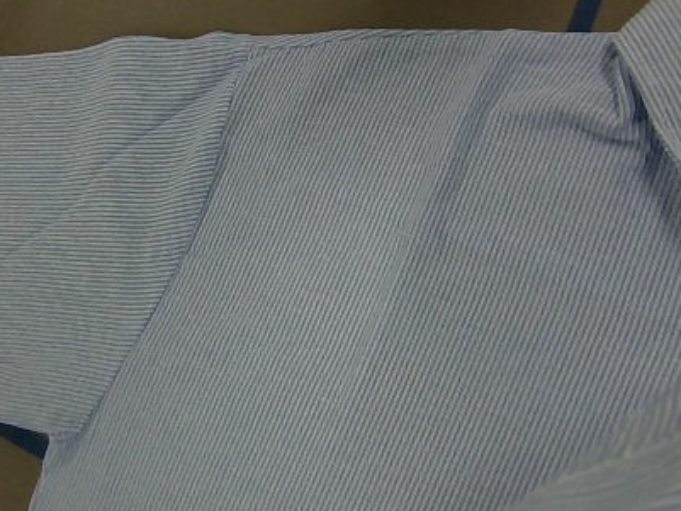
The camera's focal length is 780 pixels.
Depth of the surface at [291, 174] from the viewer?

37.4 cm

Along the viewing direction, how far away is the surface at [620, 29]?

33.3 cm

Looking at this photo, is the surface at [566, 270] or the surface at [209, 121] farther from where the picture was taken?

the surface at [209, 121]

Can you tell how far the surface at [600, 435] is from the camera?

30.9 cm

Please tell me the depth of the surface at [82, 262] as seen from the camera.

40.1 cm

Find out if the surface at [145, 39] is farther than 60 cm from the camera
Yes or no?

no

